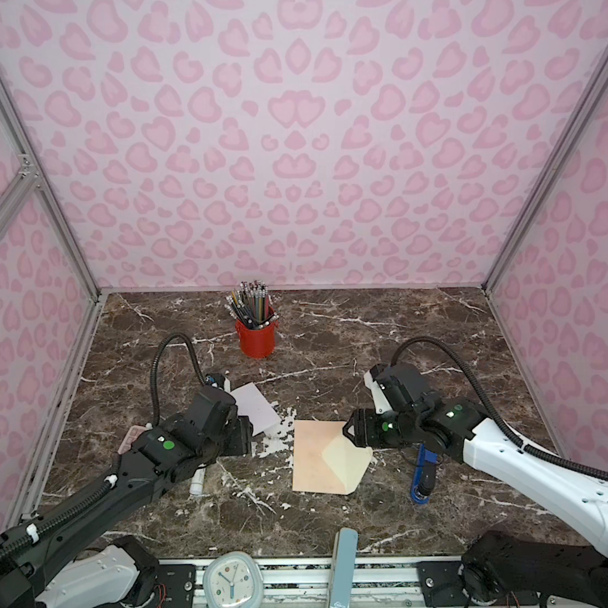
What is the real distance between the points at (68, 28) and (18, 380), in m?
0.724
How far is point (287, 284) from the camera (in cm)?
126.3
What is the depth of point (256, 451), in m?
0.919
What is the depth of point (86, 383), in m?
1.032
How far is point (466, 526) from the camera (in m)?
0.814
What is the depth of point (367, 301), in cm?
120.4
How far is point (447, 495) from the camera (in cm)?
85.1
